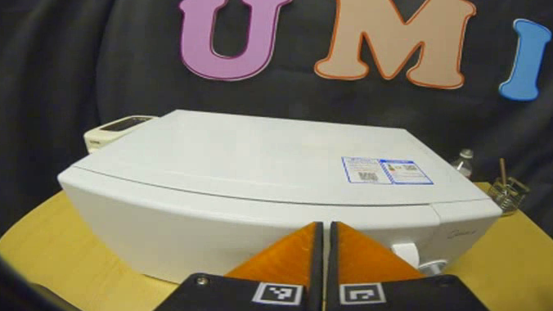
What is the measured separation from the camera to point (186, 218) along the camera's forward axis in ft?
0.54

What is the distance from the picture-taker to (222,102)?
60.0cm

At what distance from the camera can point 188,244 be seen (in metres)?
0.19

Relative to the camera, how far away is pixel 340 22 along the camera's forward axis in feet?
1.54

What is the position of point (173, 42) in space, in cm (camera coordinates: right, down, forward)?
(-28.3, -31.7, 58.5)

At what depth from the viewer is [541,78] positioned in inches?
13.64

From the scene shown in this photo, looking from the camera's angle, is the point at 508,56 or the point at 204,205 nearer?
the point at 204,205

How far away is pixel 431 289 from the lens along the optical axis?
0.07 meters

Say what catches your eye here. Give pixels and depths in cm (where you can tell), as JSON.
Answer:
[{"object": "yellow table", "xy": [50, 246]}, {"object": "white microwave", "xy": [263, 189], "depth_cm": 18.9}]

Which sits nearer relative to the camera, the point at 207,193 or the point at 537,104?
the point at 207,193

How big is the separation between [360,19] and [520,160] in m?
0.55

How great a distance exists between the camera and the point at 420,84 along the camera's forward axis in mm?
488

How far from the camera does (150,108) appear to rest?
25.93 inches

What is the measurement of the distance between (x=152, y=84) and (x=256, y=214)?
0.63m

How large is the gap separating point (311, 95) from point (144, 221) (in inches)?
18.45

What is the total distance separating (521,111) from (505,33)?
218 millimetres

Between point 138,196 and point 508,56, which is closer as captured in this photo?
point 138,196

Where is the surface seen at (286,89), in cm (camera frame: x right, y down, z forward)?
(2.0, -16.4, 56.1)
